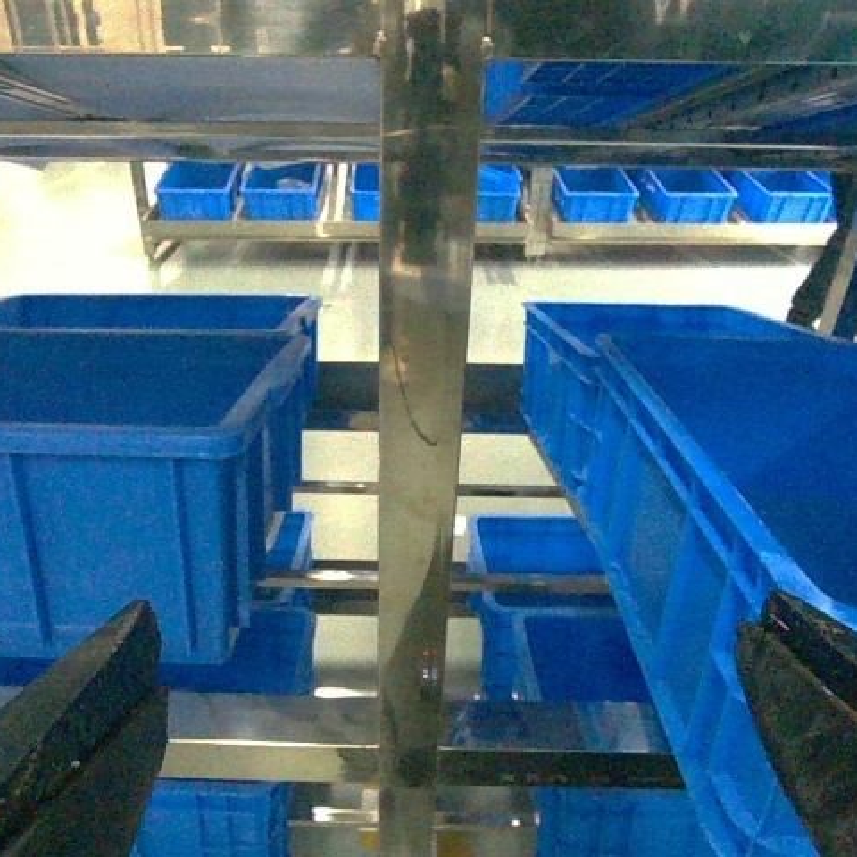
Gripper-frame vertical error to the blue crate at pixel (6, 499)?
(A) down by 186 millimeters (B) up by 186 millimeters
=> (A) down by 186 millimeters
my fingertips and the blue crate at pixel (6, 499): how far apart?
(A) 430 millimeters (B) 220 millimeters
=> (A) 430 millimeters
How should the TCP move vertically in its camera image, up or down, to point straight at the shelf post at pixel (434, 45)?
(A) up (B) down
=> (A) up
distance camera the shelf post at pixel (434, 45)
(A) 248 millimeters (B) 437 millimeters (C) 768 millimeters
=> (A) 248 millimeters
